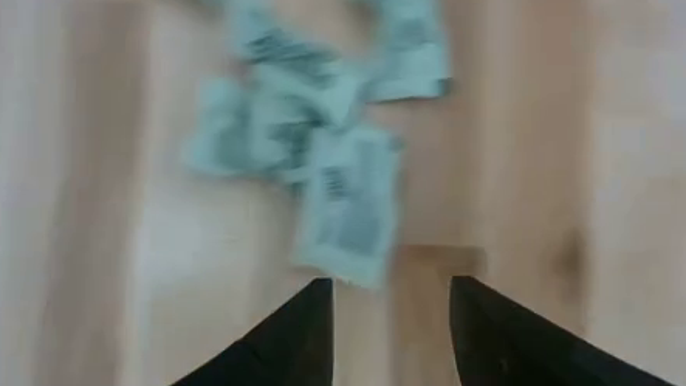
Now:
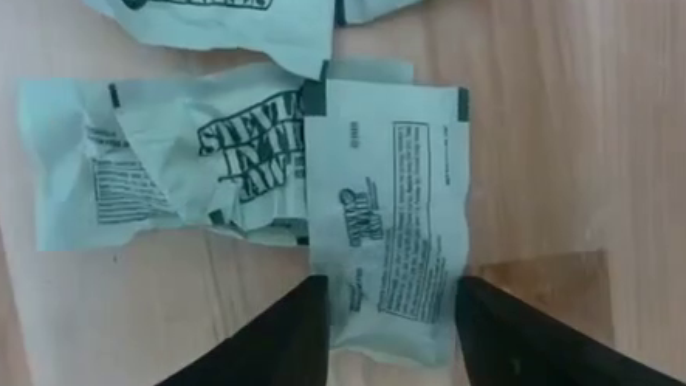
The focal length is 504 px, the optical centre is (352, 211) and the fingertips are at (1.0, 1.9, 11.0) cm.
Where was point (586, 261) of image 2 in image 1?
[468, 253]
